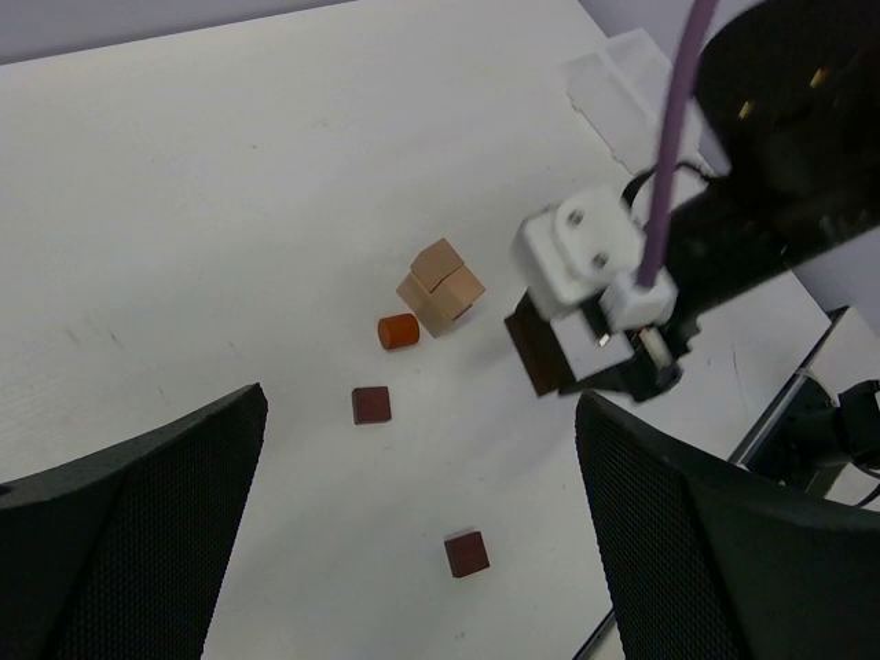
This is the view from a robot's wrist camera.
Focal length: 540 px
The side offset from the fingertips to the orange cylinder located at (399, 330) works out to 3.1 cm left.
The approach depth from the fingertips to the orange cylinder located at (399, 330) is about 22.6 cm.
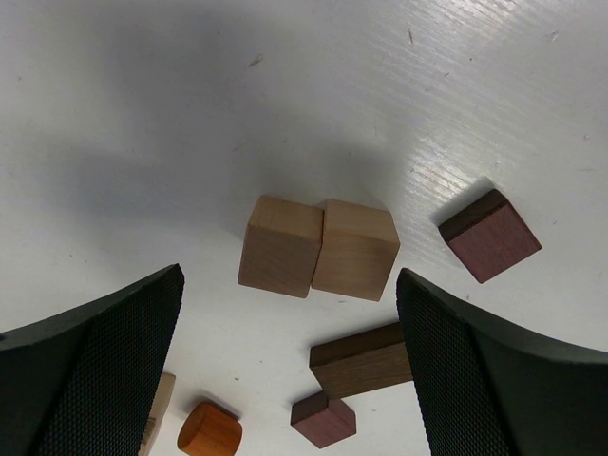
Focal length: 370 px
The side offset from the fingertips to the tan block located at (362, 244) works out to 2.9 cm right.
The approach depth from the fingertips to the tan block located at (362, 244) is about 0.8 cm.
